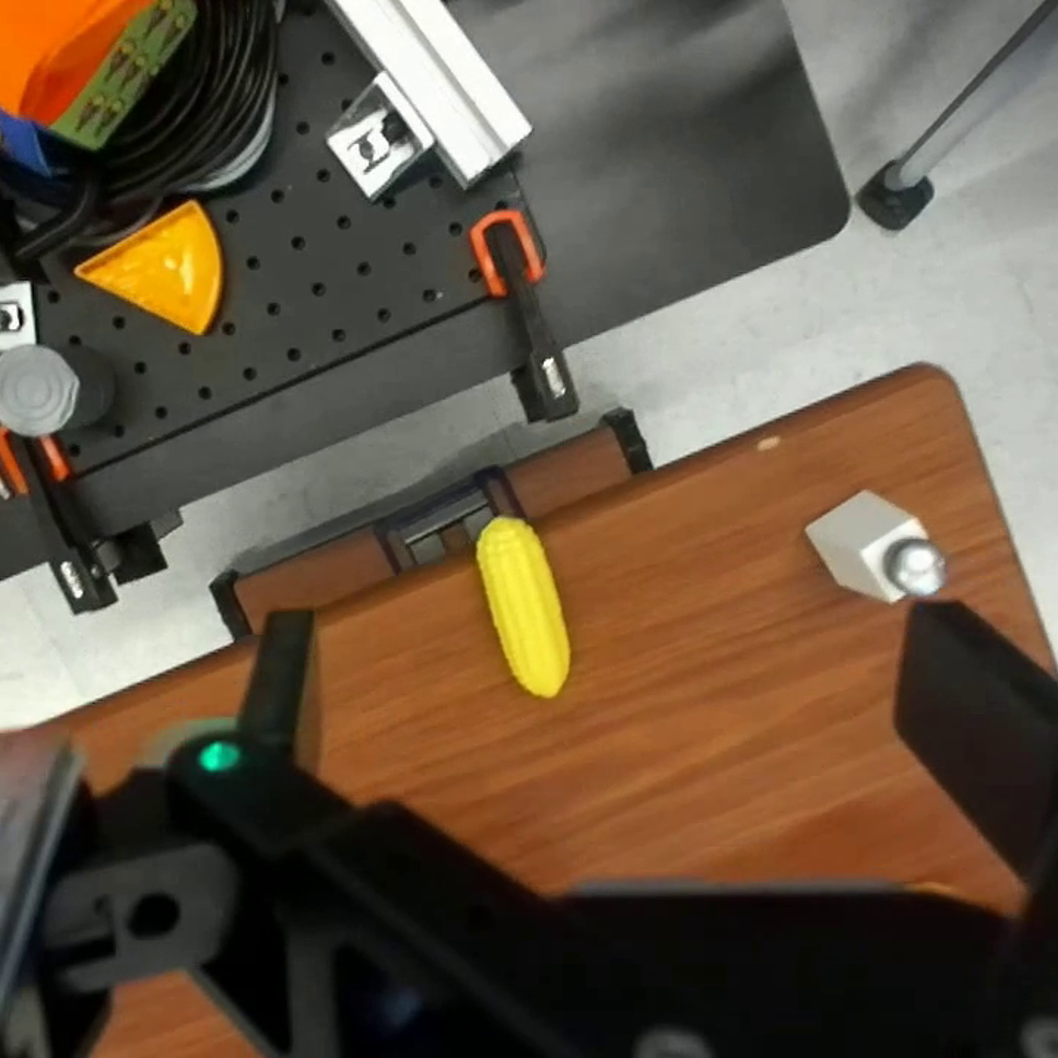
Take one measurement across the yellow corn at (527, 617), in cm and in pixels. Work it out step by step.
Real size ≈ 9.1 cm
Opposite edges: (502, 518), (548, 697)
Size in the image = √((548 - 502)² + (697 - 518)²) = 185 px
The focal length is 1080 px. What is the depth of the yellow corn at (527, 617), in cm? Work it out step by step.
Distance = focal length × real size / size in the image = 1080 × 9.1 / 185 = 53.1 cm
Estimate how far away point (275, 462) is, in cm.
57.5
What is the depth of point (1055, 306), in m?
1.217
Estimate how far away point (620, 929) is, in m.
0.086
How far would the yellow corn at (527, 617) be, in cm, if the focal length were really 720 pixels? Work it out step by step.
Distance = focal length × real size / size in the image = 720 × 9.1 / 185 = 35.4 cm
